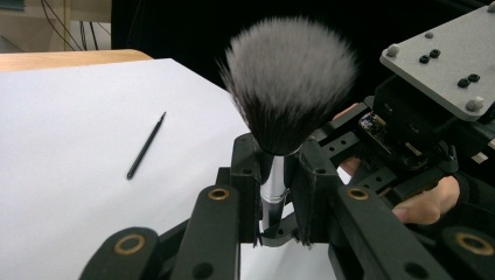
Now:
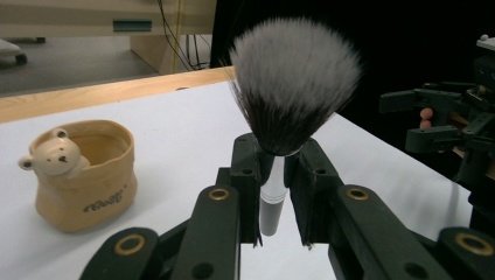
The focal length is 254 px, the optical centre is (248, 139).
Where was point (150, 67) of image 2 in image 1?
hidden
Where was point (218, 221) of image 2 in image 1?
on the gripper
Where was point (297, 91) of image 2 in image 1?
moved
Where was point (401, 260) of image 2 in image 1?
on the gripper
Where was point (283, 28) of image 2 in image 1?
moved
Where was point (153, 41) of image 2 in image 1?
[32, 26]
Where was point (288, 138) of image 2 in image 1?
on the gripper
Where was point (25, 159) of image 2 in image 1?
out of view
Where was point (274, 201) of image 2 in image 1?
moved
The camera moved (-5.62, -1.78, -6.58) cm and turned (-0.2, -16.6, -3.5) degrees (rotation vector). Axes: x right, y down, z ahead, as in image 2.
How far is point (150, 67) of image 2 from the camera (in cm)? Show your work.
Match in image 1: hidden, so can't triangulate
Depth by eye ≈ 186.5 cm
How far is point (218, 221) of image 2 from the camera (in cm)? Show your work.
Match in image 1: it moves with the camera, so can't triangulate
Depth by eye ≈ 6.2 cm
